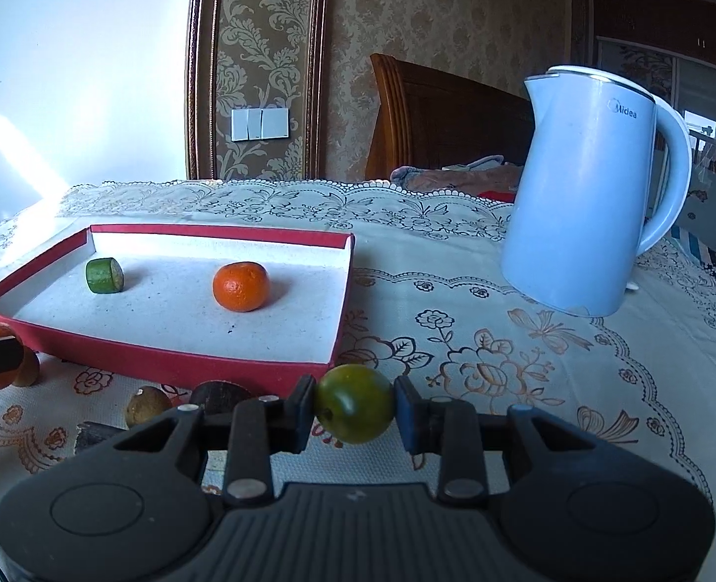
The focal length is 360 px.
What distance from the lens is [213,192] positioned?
612 millimetres

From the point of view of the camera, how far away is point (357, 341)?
0.26 m

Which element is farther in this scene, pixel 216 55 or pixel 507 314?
pixel 216 55

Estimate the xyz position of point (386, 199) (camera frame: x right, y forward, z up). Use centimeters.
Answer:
(4.8, 60.6, 15.4)

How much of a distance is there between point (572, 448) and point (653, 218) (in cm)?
40.1

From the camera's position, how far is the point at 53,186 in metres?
0.72

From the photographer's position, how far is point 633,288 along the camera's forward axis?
0.36m

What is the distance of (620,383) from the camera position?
0.23 m

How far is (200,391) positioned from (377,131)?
48.51 inches

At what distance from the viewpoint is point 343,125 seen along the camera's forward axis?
1.20 metres

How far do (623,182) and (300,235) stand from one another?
0.32 m

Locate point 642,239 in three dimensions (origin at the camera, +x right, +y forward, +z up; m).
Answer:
(0.318, 0.319, 0.057)

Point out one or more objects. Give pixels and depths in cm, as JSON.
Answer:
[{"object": "blue kettle", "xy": [588, 191], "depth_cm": 28.3}, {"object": "green round fruit", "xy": [354, 409], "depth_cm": 12.6}]

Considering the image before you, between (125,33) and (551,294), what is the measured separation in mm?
1099

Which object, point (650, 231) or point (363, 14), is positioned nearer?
point (650, 231)

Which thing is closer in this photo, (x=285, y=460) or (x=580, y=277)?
(x=285, y=460)

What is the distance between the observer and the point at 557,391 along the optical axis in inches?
8.77

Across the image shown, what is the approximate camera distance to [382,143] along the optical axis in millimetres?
1233
